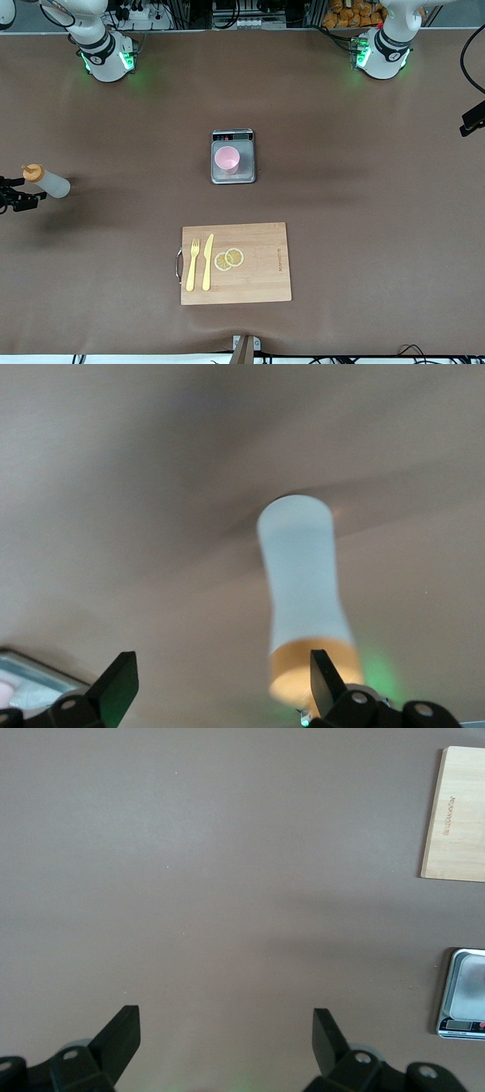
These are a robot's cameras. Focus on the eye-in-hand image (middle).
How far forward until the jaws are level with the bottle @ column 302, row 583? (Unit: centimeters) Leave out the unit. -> 4.5
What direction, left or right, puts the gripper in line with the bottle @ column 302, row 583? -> right
